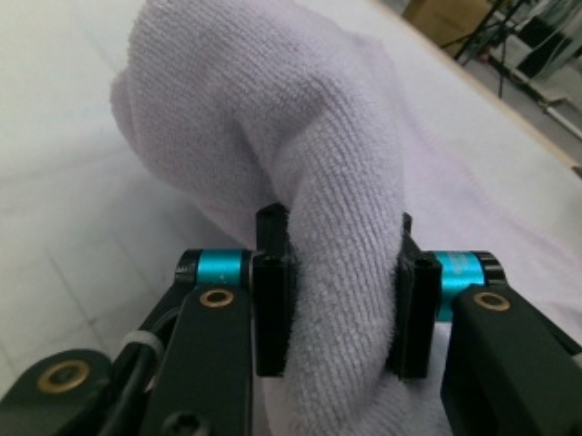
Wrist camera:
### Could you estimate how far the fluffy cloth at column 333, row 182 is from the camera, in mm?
80 mm

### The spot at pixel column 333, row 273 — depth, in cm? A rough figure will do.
8 cm

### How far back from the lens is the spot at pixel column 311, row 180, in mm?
81 mm

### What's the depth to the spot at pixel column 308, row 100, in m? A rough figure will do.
0.08 m

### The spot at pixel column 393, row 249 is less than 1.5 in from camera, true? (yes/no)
no

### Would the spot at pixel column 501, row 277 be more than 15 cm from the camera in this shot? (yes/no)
no

